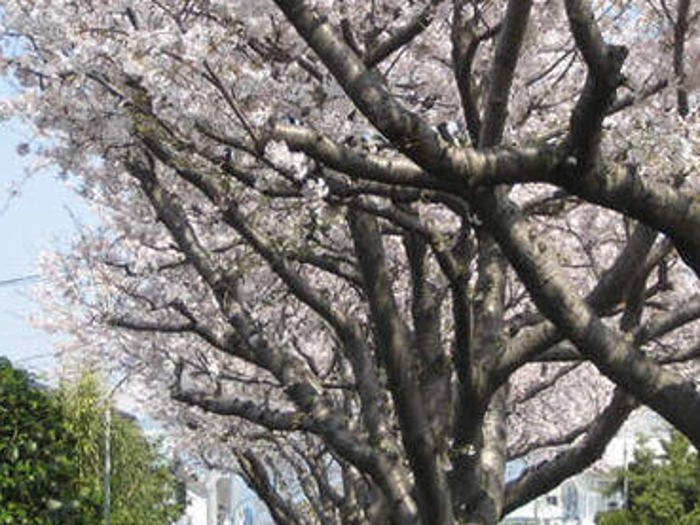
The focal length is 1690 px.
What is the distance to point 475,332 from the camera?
12.7 metres

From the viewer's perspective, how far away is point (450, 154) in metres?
6.93

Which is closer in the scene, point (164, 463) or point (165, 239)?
point (165, 239)

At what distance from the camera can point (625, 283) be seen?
1226cm

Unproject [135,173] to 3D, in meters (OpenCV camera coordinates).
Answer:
(-1.68, -0.69, 13.26)

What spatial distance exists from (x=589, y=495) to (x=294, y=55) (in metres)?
59.3

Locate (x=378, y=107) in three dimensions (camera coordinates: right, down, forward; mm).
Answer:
(119, -649, 7107)

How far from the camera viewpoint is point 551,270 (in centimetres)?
763

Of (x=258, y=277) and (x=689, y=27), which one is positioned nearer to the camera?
(x=689, y=27)

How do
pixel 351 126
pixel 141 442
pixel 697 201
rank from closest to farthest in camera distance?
1. pixel 697 201
2. pixel 351 126
3. pixel 141 442

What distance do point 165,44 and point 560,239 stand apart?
333 inches

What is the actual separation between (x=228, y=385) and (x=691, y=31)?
1403 centimetres

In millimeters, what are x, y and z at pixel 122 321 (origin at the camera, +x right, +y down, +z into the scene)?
(-2121, 548, 15731)

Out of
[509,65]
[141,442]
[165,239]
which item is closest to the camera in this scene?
[509,65]

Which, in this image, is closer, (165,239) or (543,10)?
(543,10)

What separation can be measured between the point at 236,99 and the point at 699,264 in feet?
16.2

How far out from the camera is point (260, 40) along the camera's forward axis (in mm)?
11900

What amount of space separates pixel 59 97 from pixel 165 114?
1.15 metres

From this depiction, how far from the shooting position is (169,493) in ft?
105

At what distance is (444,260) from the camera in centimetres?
1153

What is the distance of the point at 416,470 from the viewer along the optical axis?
472 inches

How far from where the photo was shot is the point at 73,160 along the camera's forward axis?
13.3 metres

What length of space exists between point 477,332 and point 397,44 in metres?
2.64
